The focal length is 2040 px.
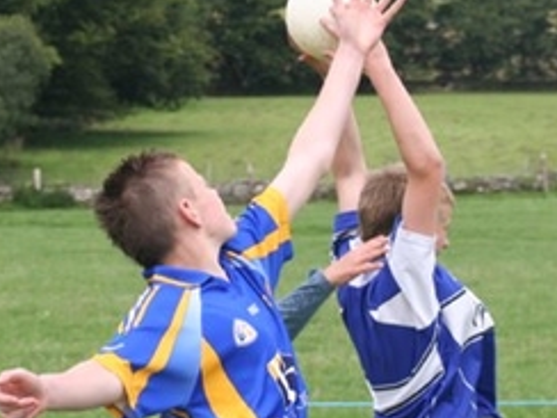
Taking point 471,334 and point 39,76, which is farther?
point 39,76

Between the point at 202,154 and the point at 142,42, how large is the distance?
6313 mm

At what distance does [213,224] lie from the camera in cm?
620

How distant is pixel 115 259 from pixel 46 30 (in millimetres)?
39241

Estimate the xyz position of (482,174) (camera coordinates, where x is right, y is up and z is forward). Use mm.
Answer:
(6759, 1135, 67926)

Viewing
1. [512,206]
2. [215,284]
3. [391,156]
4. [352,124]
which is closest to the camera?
[215,284]

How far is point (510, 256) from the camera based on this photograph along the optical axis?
3926 centimetres

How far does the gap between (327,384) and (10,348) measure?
4.59 metres

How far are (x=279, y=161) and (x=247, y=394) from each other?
6694 cm

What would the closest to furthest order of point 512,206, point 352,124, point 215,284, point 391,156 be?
point 215,284 → point 352,124 → point 512,206 → point 391,156

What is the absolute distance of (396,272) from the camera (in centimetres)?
676

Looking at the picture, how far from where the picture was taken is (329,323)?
26270 mm

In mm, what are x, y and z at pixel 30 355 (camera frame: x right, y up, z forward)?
(-2682, -1583, 22047)

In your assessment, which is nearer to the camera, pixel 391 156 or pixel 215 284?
pixel 215 284

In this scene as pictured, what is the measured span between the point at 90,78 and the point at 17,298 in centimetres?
4913

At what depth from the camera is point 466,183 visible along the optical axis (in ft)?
210

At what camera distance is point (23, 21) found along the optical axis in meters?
70.2

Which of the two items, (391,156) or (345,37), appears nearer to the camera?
(345,37)

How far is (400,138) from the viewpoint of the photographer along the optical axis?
6659 millimetres

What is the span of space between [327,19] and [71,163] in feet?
220

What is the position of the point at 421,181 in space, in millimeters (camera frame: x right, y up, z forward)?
(469, 90, 6741)

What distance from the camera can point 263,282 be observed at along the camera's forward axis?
6.43 m

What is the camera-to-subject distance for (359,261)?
657cm
